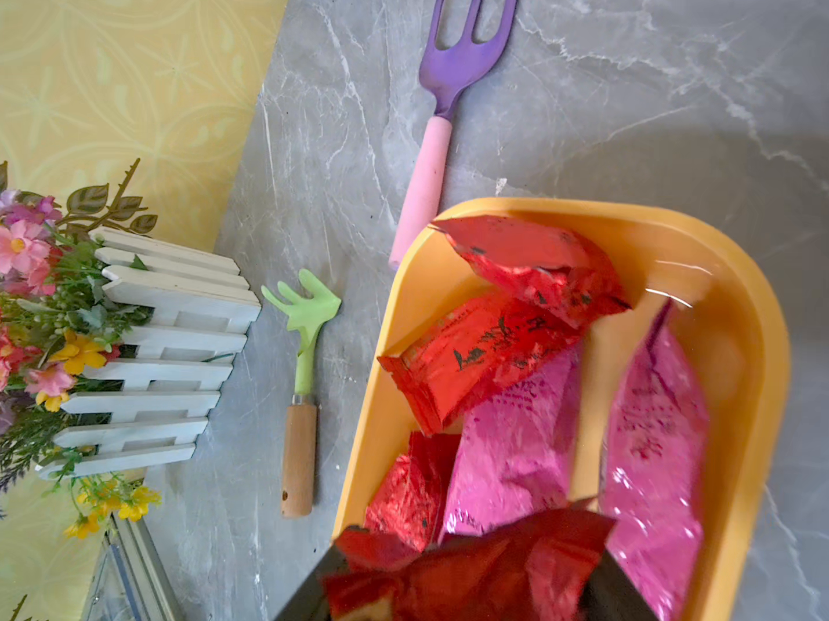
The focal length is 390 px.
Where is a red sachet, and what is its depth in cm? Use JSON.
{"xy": [540, 261], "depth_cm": 13.9}
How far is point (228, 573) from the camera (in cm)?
37.7
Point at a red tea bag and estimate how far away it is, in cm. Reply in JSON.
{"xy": [405, 511], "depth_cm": 20.7}
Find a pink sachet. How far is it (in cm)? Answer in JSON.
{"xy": [652, 455], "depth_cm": 13.9}
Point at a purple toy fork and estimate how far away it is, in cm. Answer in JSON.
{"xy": [451, 68], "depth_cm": 28.3}
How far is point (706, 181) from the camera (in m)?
0.189
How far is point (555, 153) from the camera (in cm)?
23.6
